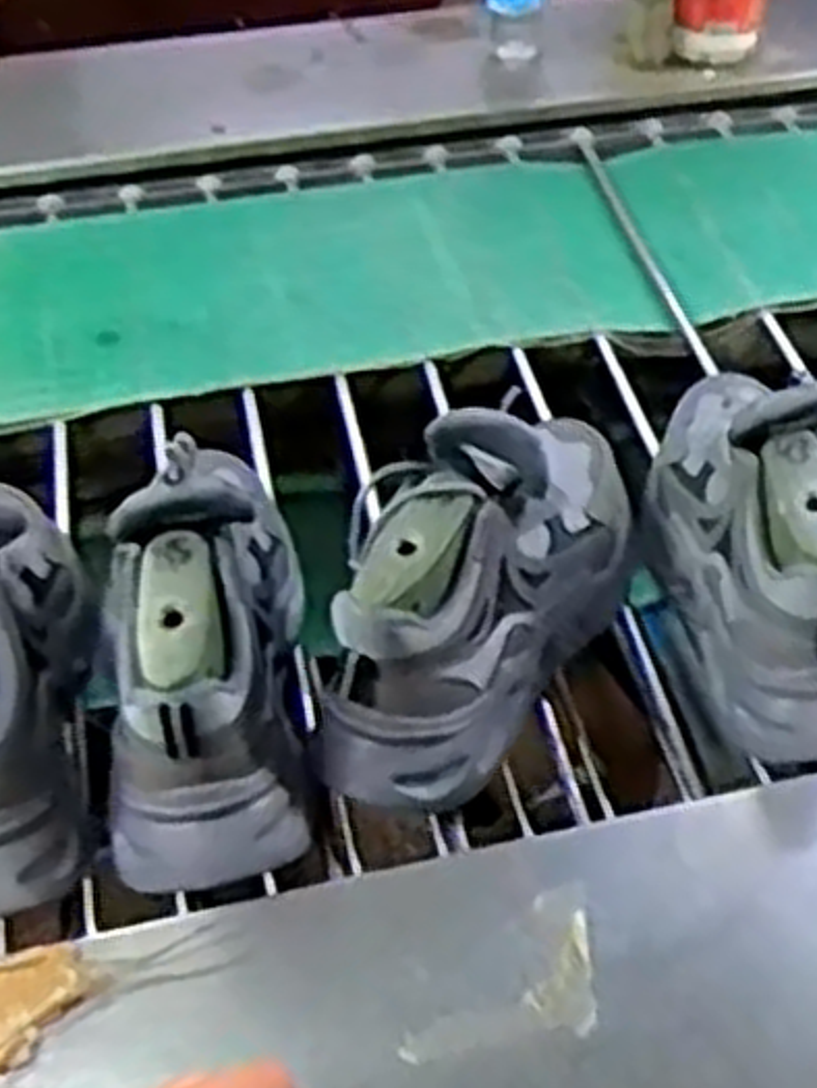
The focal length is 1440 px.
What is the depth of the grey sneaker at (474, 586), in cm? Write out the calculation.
Edge pixels: (521, 418), (423, 815)
Physical span across the line of sight ≈ 23.3 cm
Apparent span = √((521 − 423)² + (815 − 418)²) = 409 px
Depth = focal length × physical span / apparent span = 1440 × 23.3 / 409 = 82.0 cm
